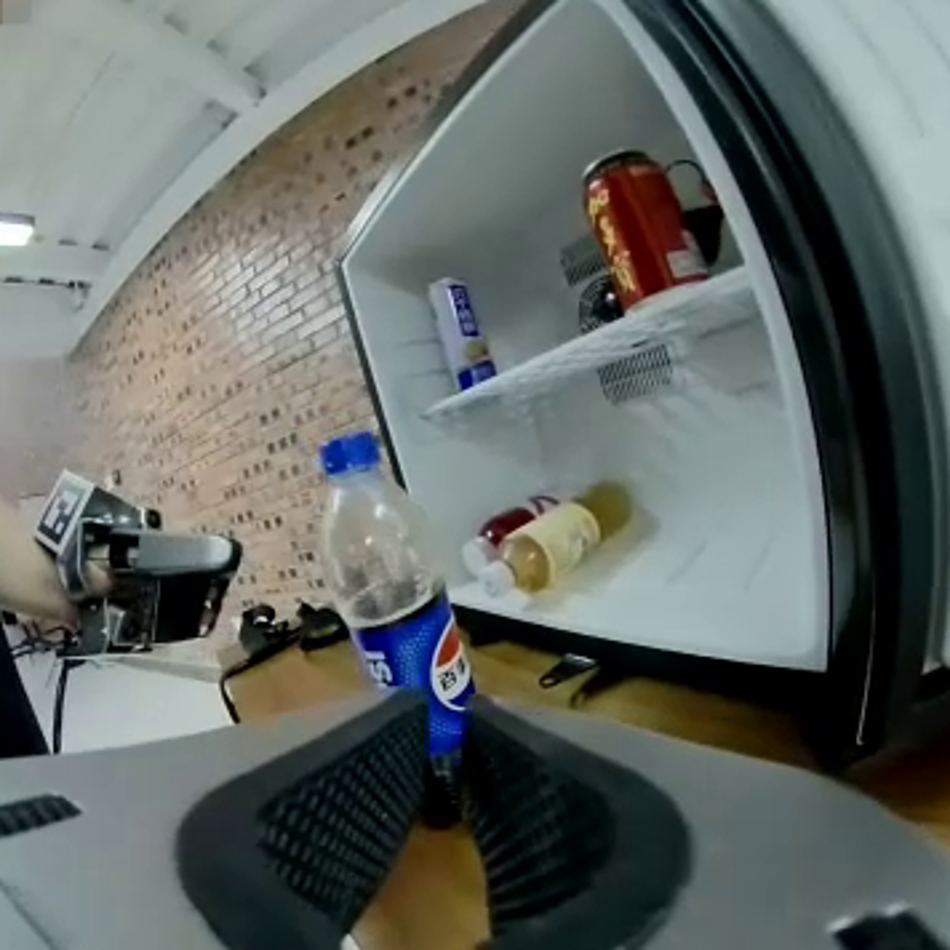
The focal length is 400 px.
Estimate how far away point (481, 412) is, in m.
0.530
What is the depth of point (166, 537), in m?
0.272
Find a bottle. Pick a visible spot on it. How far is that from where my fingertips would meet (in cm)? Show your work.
Where the fingertips would meet: pixel (421, 681), depth ≈ 10.7 cm
Bottle: pixel (377, 543), depth ≈ 20.8 cm
Forward = object depth − fingertip depth = 20.8 − 10.7 = 10.1 cm
Right of the fingertips ≈ -2.9 cm
Down from the fingertips ≈ -2.6 cm
Distance = √(forward² + right² + down²) = √(10.1² + (-2.9)² + (-2.6)²) = 10.8 cm
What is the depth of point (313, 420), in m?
1.604
